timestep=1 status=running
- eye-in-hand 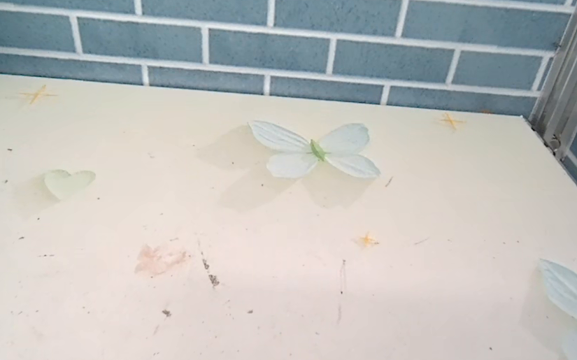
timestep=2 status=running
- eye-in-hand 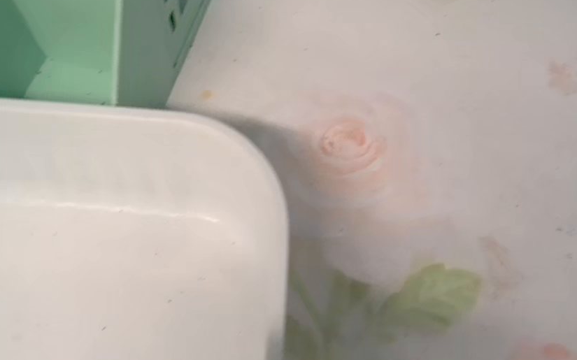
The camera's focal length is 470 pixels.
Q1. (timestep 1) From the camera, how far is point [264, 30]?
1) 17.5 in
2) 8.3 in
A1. 1

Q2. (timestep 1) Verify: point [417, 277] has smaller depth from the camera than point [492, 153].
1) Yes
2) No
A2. 1

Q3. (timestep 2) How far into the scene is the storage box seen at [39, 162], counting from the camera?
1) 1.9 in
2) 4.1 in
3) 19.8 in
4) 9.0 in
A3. 4

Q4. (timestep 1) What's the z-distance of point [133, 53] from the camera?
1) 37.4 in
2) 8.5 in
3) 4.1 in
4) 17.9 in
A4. 4

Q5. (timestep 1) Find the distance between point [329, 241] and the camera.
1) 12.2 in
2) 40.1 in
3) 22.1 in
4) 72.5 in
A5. 1

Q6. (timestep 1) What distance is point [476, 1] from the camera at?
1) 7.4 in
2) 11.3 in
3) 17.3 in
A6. 3

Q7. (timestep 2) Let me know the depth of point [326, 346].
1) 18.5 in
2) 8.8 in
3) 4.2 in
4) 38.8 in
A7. 2

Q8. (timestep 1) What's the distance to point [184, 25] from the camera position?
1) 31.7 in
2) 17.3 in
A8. 2

